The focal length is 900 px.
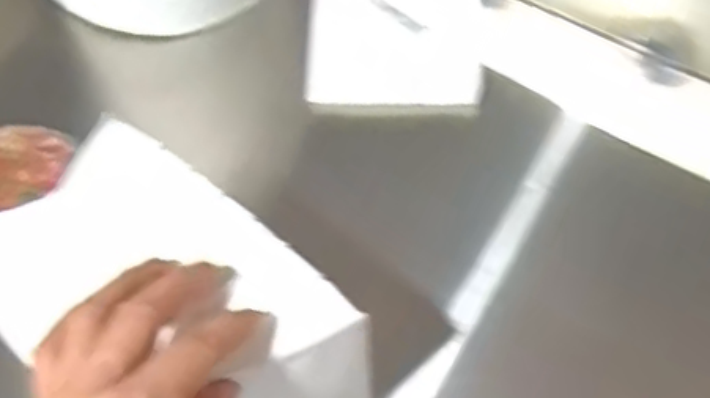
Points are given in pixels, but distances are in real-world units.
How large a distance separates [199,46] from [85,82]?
0.095 meters

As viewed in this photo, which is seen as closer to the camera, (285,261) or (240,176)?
(285,261)

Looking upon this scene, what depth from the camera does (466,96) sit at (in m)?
0.610

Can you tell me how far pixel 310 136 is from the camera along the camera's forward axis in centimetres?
88.0

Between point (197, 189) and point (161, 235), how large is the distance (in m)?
0.028

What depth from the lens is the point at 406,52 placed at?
63.1cm

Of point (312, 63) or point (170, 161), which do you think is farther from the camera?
point (312, 63)

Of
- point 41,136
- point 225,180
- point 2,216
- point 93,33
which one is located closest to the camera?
point 2,216

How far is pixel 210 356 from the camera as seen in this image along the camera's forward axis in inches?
13.96

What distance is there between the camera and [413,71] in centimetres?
62.3

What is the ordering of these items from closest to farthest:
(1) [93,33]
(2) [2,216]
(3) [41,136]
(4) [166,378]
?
1. (4) [166,378]
2. (2) [2,216]
3. (3) [41,136]
4. (1) [93,33]

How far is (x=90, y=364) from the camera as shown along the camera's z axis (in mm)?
354

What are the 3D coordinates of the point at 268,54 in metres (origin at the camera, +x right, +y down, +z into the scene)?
(-0.075, -0.126, 0.798)

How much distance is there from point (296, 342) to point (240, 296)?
0.038 m

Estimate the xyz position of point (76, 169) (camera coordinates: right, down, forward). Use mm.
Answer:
(-137, -14, 453)

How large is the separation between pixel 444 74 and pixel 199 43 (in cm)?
24.1

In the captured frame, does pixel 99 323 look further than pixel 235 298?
No

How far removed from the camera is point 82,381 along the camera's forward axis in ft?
1.135

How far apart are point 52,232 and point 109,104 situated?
33.2 centimetres

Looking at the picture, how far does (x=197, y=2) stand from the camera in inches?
25.62

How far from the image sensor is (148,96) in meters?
0.774

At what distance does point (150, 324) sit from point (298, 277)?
77mm

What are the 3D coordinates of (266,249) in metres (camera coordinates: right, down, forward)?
(-0.041, 0.024, 0.428)
